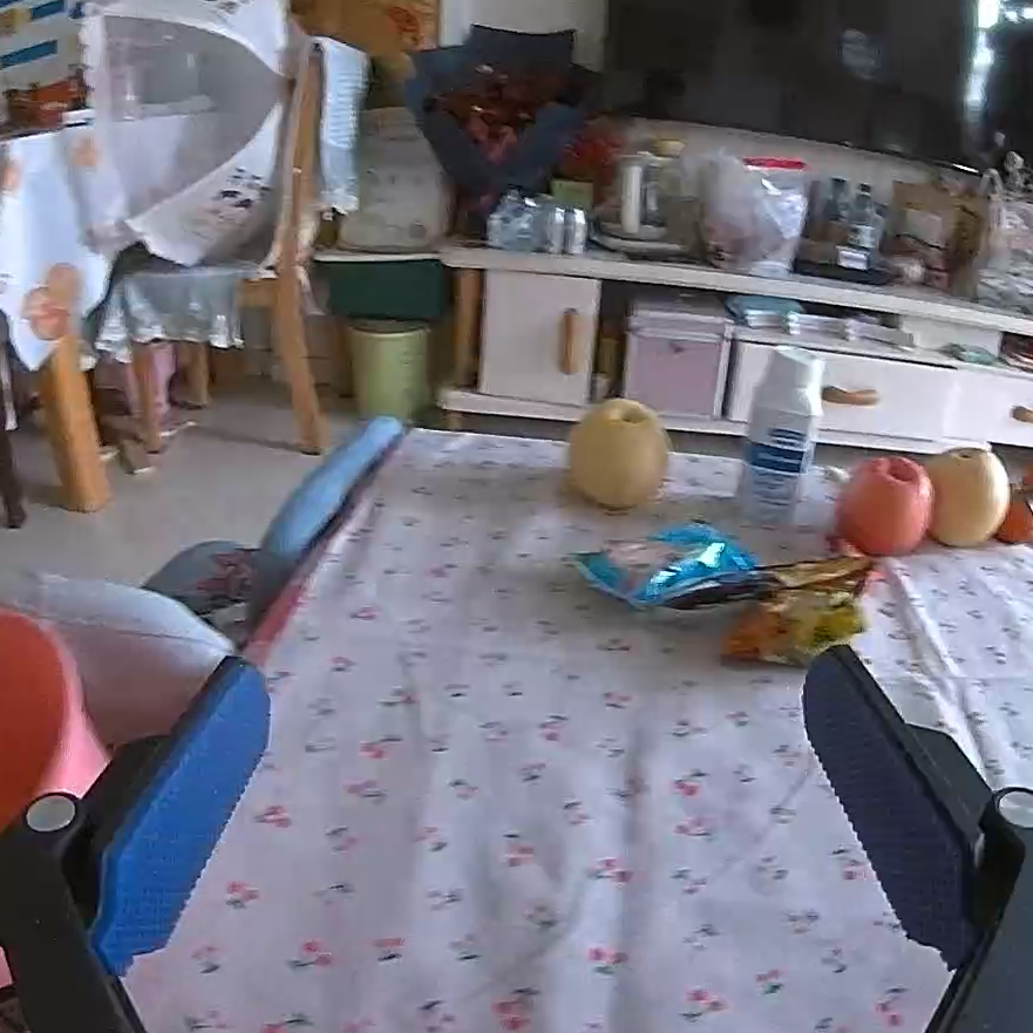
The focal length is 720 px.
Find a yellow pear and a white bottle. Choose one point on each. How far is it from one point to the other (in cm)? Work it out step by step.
Yellow pear: pixel (619, 450), depth ≈ 52.1 cm
White bottle: pixel (781, 448), depth ≈ 49.9 cm
Offset across the image ≈ 11.7 cm
Depth offset = 52.1 − 49.9 = 2.2 cm
Total distance = √(offset across the image² + depth offset²) = √(11.7² + 2.2²) = 11.9 cm
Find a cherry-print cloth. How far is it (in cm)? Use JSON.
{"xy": [546, 872], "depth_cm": 26.6}
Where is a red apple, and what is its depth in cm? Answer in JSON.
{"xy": [887, 503], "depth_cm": 47.4}
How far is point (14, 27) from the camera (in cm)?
153.7
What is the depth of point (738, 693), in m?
0.368
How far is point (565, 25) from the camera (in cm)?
148.4
